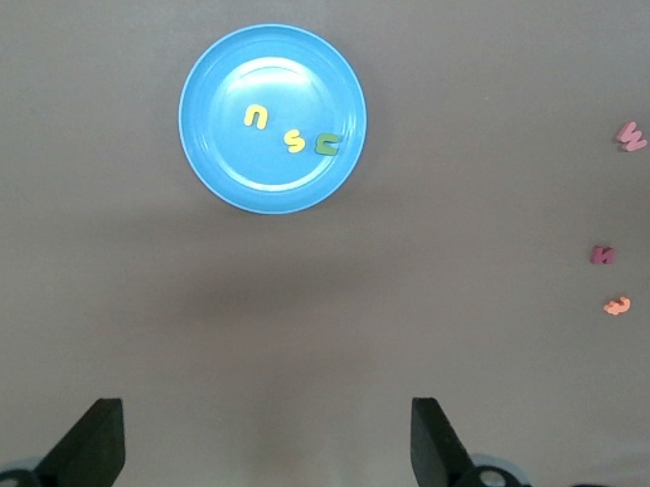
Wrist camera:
The blue plate — how wide is it in reality?

19.7 cm

